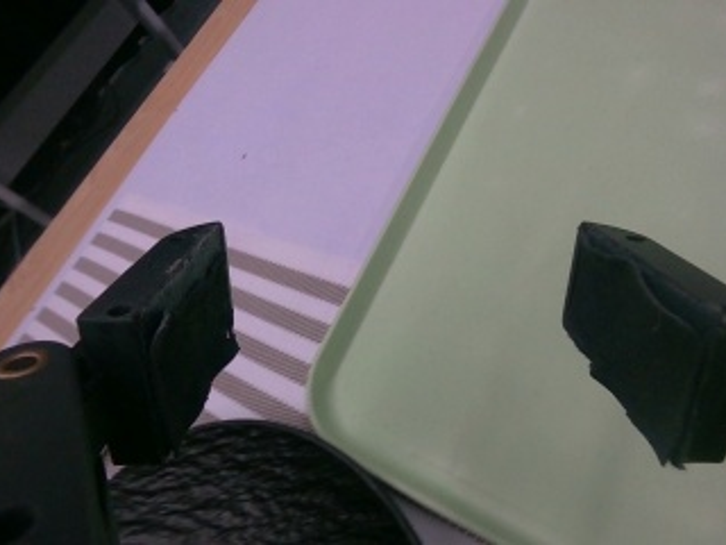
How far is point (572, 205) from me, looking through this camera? Roughly 234 millimeters from the viewpoint.
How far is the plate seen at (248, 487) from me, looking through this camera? Roughly 217 millimeters from the viewpoint.
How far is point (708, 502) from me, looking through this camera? Roughly 162 millimeters from the viewpoint.
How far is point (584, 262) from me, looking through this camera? Roughly 99 millimeters from the viewpoint.
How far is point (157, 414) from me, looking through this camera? Roughly 76 millimeters from the viewpoint.
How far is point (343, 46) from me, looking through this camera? Roughly 380 millimeters from the viewpoint.
